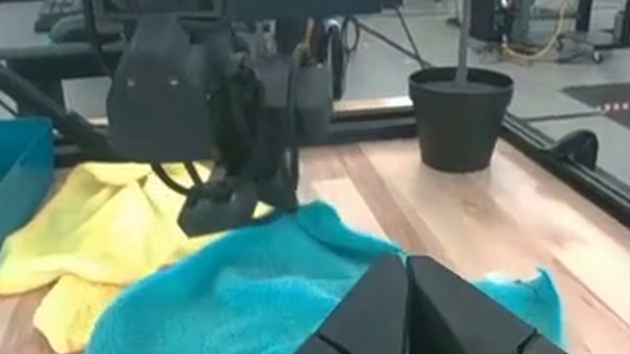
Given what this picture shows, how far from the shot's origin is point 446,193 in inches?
25.84

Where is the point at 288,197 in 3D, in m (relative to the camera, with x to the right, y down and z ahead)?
(-0.020, 0.016, 0.494)

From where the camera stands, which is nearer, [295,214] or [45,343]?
[45,343]

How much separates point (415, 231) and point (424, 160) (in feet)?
0.557

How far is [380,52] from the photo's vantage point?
3.992 metres

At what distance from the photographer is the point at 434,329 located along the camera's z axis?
81 millimetres

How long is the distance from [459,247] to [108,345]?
0.301 m

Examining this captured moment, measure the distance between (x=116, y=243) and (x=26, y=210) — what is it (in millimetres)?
118

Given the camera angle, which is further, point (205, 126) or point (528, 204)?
point (528, 204)

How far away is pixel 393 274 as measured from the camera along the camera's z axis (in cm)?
9.5

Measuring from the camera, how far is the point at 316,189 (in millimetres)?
672

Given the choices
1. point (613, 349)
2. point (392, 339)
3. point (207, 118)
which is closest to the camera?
point (392, 339)

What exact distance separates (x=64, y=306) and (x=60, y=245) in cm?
9.3

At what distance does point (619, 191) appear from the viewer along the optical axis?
2.027ft

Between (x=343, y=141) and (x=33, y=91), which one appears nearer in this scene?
(x=33, y=91)

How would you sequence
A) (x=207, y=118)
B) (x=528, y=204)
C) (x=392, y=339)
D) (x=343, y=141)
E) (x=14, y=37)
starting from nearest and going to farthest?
(x=392, y=339) < (x=207, y=118) < (x=528, y=204) < (x=343, y=141) < (x=14, y=37)

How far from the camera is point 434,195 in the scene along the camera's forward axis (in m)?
0.652

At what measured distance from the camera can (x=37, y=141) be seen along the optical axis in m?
0.641

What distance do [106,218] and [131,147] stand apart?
9.30 inches

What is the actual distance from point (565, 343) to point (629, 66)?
15.169 ft

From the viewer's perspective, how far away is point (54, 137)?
2.397ft

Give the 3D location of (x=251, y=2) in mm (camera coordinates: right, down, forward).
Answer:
(-110, -305, 1098)

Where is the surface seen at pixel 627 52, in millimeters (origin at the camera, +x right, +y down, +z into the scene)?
(2450, -974, 4773)
